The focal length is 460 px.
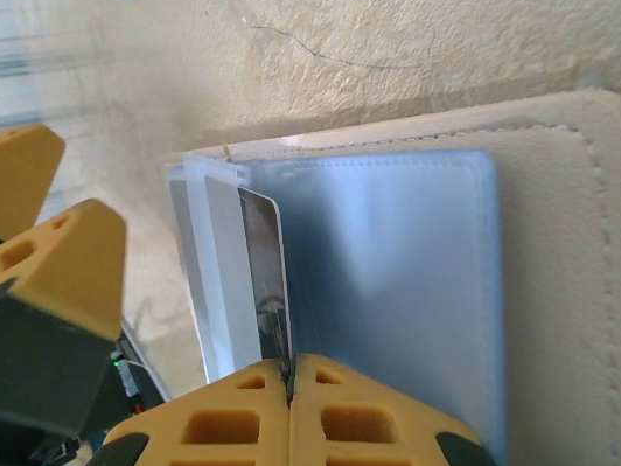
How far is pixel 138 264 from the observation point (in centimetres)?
30.3

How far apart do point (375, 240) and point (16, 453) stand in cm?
13.6

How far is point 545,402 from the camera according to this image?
0.069 metres

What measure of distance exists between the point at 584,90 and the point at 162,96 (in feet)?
0.489

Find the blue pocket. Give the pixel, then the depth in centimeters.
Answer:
[386, 286], 8.3 centimeters

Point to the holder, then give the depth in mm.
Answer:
(608,286), 57 mm

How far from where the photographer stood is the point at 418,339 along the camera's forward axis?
80mm

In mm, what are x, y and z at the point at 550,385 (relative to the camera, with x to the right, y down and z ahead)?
(34, 22, 68)

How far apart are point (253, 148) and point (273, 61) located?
24 millimetres

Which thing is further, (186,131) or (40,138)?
(40,138)

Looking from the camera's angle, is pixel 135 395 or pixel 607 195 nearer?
pixel 607 195

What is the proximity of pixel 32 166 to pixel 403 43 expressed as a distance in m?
0.204

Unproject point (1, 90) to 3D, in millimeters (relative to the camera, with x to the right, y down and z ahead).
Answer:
(-401, -185, 568)

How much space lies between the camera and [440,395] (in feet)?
0.258

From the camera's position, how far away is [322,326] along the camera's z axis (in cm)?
10.5

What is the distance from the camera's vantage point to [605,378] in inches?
2.42

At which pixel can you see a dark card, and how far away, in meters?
(265, 275), 0.099 meters

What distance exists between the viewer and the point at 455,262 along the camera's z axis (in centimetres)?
6.9

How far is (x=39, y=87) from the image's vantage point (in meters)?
0.484

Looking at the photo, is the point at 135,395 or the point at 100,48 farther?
the point at 135,395
